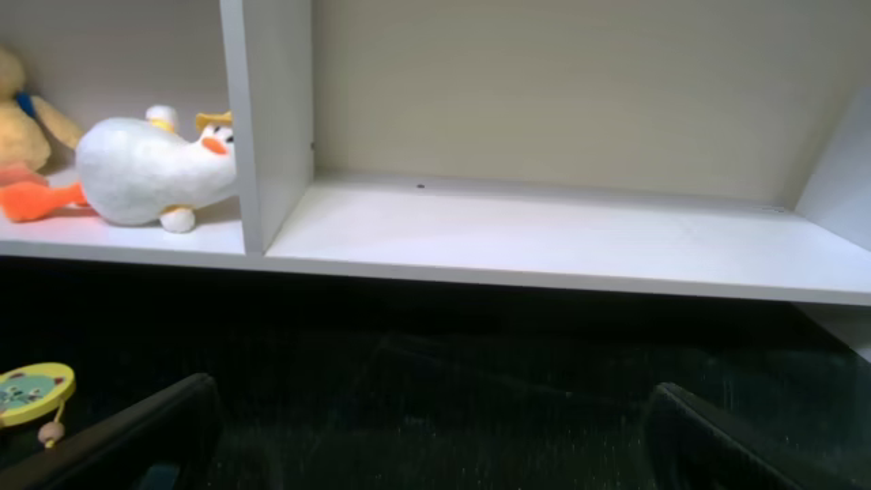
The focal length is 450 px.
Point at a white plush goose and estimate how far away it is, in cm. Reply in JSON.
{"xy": [151, 169], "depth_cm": 30.3}
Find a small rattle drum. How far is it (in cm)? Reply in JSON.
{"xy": [34, 388], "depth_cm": 28.2}
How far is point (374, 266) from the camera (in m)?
0.309
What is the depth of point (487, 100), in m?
0.447
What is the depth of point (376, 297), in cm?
42.0
